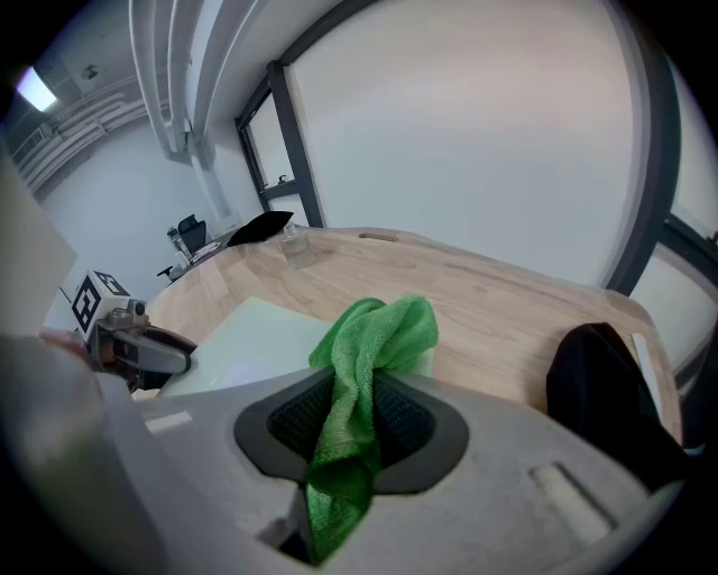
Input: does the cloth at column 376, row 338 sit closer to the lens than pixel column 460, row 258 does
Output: yes
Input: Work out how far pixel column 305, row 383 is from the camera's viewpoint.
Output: It's roughly 7.7 centimetres from the lens.
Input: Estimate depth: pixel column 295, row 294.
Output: It's about 30.7 centimetres away.
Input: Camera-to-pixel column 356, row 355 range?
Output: The depth is 10.3 centimetres.
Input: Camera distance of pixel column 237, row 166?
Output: Roughly 127.1 centimetres from the viewpoint.
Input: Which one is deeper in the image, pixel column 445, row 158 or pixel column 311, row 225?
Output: Pixel column 311, row 225 is the farther one.
